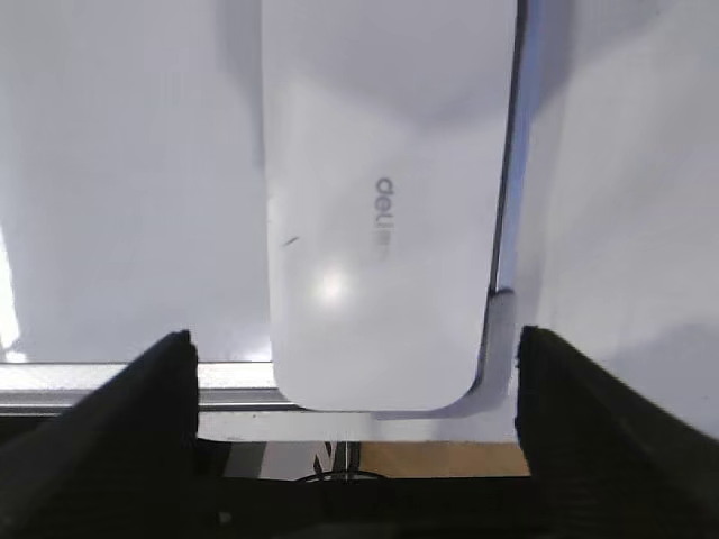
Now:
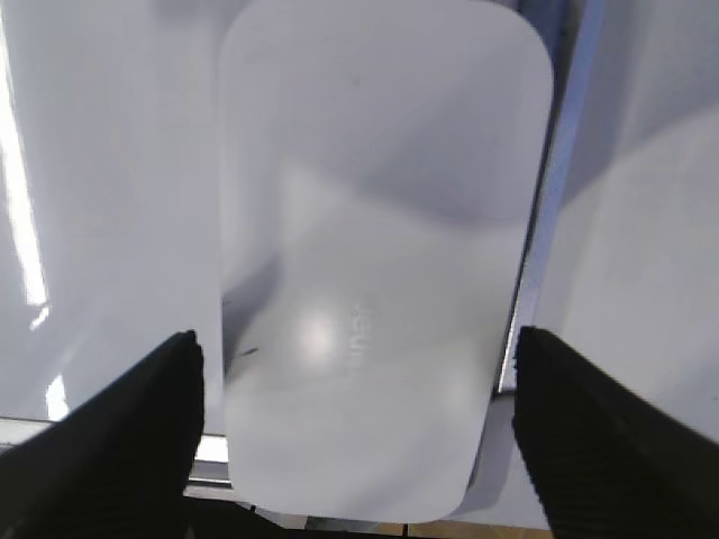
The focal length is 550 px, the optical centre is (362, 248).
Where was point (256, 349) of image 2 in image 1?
[296, 238]
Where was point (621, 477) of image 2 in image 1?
on the gripper
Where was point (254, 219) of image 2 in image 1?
[289, 117]
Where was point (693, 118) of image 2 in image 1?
[631, 32]
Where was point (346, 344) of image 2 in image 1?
[372, 223]
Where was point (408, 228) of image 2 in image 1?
[415, 112]
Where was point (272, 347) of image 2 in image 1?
[310, 234]
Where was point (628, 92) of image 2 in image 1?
[576, 14]
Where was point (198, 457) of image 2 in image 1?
[238, 387]
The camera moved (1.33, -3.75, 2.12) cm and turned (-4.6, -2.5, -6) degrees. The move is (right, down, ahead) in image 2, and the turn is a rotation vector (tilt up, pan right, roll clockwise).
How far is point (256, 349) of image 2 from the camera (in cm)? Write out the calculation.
Match in image 1: (296, 238)
Lens distortion: small
Without the rotation = (296, 238) rotated by (4.6, 2.5, 6) degrees = (324, 188)
Disparity in y = 188 - 349 = -161 px
Pixels from centre = 188 - 248 = -60 px
Depth = (focal length * move down - pixels from centre * move ahead) / disparity = (550 * (-3.75) - (-60) * 2.12) / (-161) = (-2062.5 - (-127.2)) / (-161) = -1935.3 / (-161) = 12.0 cm
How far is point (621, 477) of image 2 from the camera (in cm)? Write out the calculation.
Match in image 1: it moves with the camera, so can't triangulate
Depth by eye ≈ 7.7 cm
